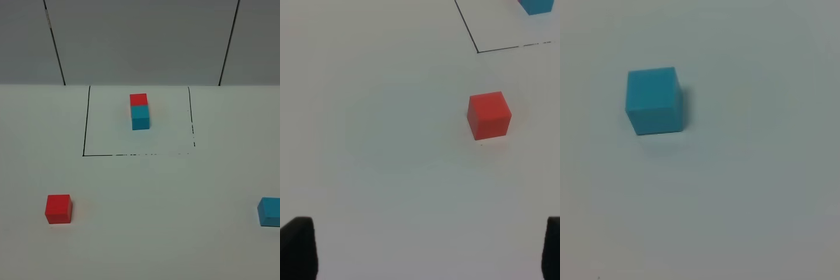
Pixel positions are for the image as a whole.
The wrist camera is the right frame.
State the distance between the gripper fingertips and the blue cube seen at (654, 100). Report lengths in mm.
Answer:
289 millimetres
